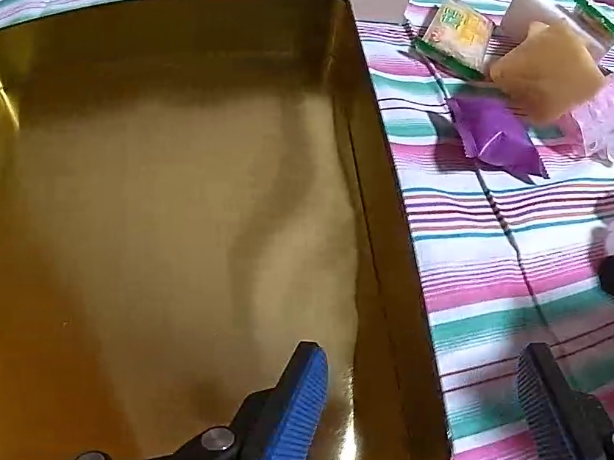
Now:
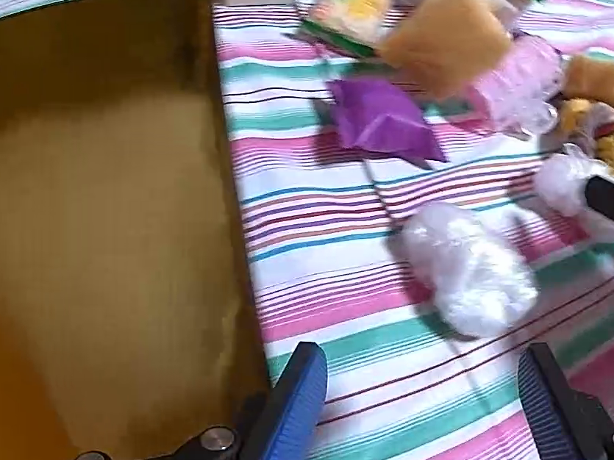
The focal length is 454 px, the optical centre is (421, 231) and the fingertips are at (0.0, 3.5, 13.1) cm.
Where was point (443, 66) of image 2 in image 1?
[546, 94]
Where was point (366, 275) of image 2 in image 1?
[482, 267]
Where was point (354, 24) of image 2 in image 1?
[462, 49]
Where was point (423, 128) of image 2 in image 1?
[530, 147]
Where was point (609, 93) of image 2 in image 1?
out of view
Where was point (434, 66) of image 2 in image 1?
[539, 93]
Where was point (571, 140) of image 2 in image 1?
out of view
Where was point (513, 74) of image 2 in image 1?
[604, 106]
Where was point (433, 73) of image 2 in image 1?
[538, 99]
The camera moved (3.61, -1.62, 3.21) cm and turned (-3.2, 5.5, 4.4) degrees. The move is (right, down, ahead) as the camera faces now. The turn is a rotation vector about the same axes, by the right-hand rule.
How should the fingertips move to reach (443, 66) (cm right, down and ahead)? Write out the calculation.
Match in image 1: (546, 94)
Lens distortion: too large to triangulate
Depth by eye ≈ 25.6 cm
Right of the camera ≈ 1.3 cm
Down from the camera ≈ -9.8 cm
From the fingertips = (right, down, depth) - fingertips = (1.3, -9.8, 25.6) - (0.0, 3.5, 13.1) = (1.3, -13.3, 12.5) cm
Would closing now pinch that exact spot? no
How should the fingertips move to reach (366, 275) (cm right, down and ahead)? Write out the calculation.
Match in image 1: (482, 267)
Lens distortion: small
Without the rotation = (482, 267) rotated by (3.2, -5.5, -4.4) degrees = (440, 238)
Disparity in x = 440 - 366 = 74 px
Pixels from centre = 440 - 421 = 19 px
Depth = (focal length * move right - pixels from centre * move ahead) / disparity = (454 * 3.61 - 19 * 3.21) / 74 = (1638.94 - 60.99) / 74 = 1577.95 / 74 = 21.3 cm
Right of the camera = (x - centre x) * depth / focal length = (366 - 421) * 21.3 / 454 = -2.6 cm
Down from the camera = (y - centre y) * depth / focal length = (275 - 231) * 21.3 / 454 = 2.1 cm
From the fingertips = (right, down, depth) - fingertips = (-2.6, 2.1, 21.3) - (0.0, 3.5, 13.1) = (-2.6, -1.4, 8.2) cm
Would closing now pinch that exact spot? no
